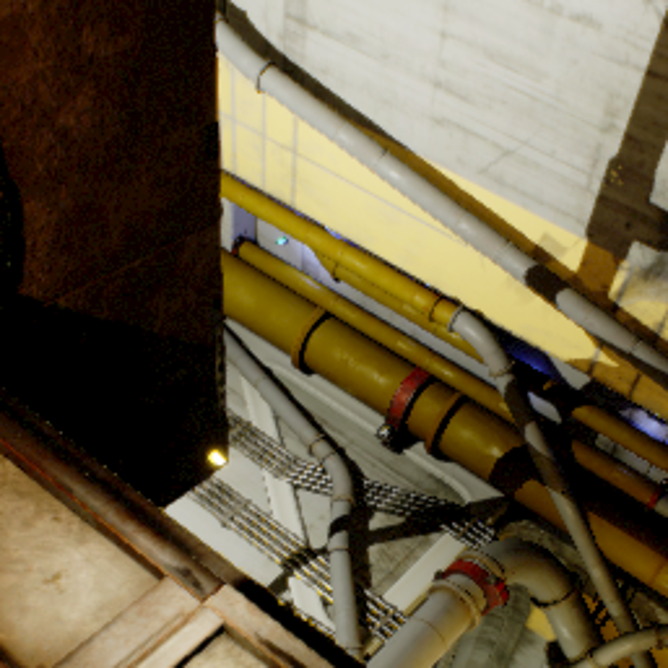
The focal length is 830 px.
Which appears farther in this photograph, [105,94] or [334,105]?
[334,105]

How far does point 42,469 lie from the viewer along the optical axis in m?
2.36

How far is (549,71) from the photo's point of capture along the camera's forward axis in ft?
24.3

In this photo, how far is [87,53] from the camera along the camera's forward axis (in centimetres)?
385

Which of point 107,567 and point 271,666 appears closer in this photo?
point 271,666

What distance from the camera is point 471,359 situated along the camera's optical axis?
32.8 feet

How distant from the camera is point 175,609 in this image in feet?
6.70

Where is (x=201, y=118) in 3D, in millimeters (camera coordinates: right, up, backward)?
(-630, 1011, -4503)

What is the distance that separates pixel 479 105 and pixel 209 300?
3.97 m

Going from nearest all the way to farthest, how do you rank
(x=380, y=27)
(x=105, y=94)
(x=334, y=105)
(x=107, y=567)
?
(x=107, y=567) < (x=105, y=94) < (x=380, y=27) < (x=334, y=105)

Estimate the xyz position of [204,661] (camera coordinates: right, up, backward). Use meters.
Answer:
(-0.32, -0.82, -1.98)

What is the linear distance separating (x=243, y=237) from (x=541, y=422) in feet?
15.4

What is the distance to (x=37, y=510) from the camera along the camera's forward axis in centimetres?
232

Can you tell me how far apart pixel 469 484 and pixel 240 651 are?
8313mm

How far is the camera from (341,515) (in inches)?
360

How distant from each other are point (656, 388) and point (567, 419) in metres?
1.62

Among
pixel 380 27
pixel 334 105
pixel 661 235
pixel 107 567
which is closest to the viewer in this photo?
pixel 107 567

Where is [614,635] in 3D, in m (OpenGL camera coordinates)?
(3.54, -3.78, -9.67)

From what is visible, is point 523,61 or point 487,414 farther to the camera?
point 487,414

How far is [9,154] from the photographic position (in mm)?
3759

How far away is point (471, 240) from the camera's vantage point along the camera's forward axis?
801 cm

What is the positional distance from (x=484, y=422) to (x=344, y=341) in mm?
2119

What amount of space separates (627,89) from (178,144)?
4162mm
